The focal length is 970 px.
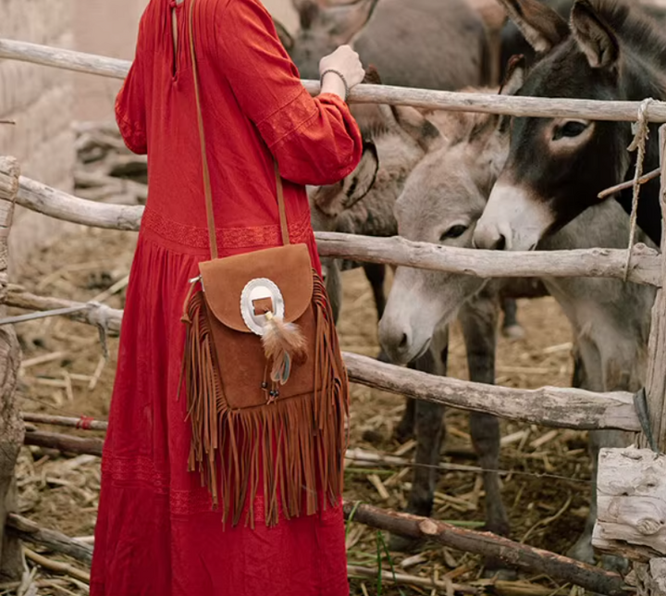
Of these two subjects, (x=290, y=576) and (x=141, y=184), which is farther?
(x=141, y=184)

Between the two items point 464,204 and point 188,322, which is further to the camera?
point 464,204

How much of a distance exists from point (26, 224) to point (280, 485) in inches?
175

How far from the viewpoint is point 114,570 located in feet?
8.57

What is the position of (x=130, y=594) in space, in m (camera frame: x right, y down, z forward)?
(-0.55, 0.80, 2.63)

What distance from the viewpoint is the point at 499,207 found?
2.92 metres

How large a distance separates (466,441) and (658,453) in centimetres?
227

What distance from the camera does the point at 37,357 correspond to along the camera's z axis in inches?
208

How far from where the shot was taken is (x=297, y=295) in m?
2.35

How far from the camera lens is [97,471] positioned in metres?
4.17

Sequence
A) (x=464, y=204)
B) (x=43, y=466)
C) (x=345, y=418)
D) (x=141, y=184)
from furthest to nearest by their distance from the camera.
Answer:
(x=141, y=184) > (x=43, y=466) > (x=464, y=204) > (x=345, y=418)

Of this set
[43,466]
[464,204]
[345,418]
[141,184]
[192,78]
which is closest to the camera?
[192,78]

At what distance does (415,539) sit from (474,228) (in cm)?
112

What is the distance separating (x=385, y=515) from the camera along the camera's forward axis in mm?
3176

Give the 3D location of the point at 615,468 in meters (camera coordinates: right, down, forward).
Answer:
(0.68, 0.41, 2.33)

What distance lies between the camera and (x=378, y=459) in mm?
3693

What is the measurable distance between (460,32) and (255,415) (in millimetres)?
3711

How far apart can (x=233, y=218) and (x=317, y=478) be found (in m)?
0.70

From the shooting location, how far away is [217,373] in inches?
92.0

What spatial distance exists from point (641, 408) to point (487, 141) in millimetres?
1210

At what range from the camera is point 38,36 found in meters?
6.35

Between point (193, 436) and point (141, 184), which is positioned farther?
point (141, 184)

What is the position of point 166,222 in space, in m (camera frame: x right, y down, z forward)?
(-0.41, -0.19, 2.42)
